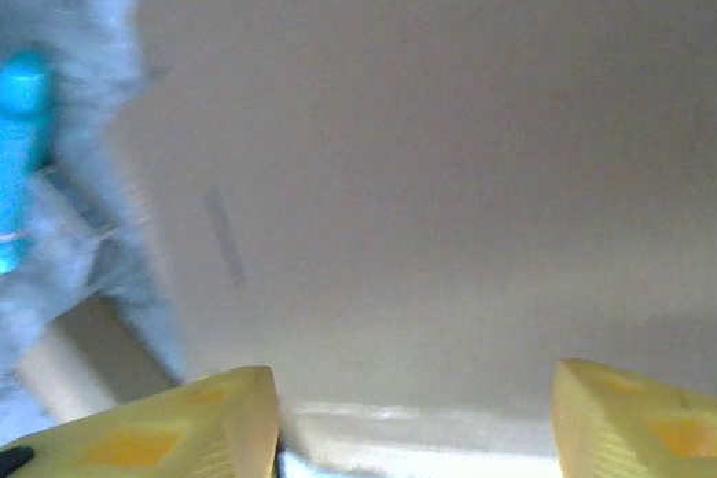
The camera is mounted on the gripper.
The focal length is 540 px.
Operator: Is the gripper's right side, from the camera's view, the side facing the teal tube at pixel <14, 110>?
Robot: no
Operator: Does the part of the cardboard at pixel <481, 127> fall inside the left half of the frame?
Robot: no
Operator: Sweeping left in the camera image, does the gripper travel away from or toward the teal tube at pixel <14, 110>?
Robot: toward
